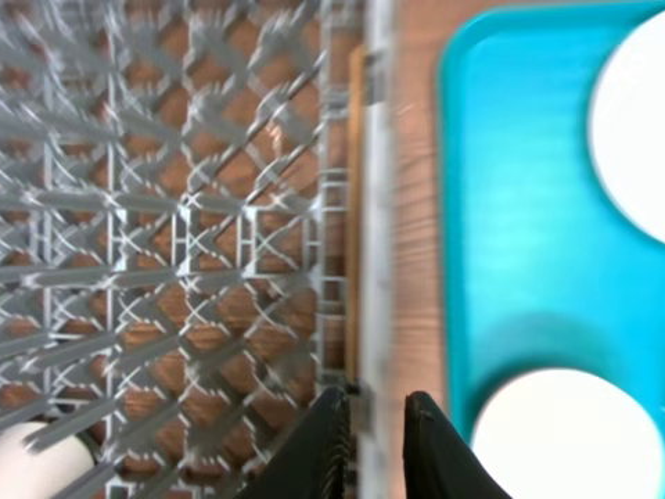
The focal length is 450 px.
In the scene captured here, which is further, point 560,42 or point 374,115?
point 560,42

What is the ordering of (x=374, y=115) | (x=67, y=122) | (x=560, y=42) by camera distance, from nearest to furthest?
(x=374, y=115) < (x=560, y=42) < (x=67, y=122)

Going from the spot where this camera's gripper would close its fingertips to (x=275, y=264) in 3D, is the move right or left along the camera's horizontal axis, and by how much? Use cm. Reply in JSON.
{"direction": "left", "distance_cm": 5.2}

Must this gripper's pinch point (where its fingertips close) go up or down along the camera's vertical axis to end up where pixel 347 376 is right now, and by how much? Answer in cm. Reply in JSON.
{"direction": "down", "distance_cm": 6.0}

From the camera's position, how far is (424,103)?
34.7 centimetres

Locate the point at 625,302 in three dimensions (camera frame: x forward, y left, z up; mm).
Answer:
(322, -224, -41)

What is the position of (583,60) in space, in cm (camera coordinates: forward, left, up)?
(32.4, -19.2, 14.5)

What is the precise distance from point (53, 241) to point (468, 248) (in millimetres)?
329

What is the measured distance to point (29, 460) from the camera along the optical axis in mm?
332

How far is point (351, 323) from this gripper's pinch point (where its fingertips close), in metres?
0.25

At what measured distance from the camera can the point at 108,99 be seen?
373 mm

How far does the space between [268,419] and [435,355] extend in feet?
0.46

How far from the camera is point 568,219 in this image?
1.076ft

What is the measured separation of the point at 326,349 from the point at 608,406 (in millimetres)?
207

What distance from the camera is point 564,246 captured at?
329mm

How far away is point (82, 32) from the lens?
1.192 ft

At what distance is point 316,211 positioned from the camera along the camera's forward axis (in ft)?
1.13

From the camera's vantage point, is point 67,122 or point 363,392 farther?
point 67,122

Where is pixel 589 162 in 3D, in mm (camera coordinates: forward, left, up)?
(324, -196, 66)

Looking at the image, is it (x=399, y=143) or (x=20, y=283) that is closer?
(x=399, y=143)

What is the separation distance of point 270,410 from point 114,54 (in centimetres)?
30.2

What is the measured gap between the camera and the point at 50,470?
13.16 inches

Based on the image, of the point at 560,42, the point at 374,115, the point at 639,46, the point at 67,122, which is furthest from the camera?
the point at 67,122

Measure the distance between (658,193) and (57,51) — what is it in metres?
0.47

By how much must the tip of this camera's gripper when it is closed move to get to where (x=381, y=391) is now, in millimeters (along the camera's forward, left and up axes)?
(169, -20, -50)

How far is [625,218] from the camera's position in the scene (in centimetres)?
32.1

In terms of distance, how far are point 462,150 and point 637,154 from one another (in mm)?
130
